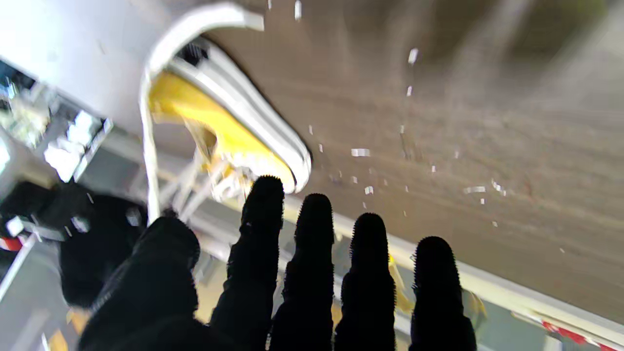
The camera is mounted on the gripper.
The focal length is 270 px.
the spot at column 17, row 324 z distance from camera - 0.866 m
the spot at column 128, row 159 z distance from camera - 0.992 m
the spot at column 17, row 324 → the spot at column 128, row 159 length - 0.654 m
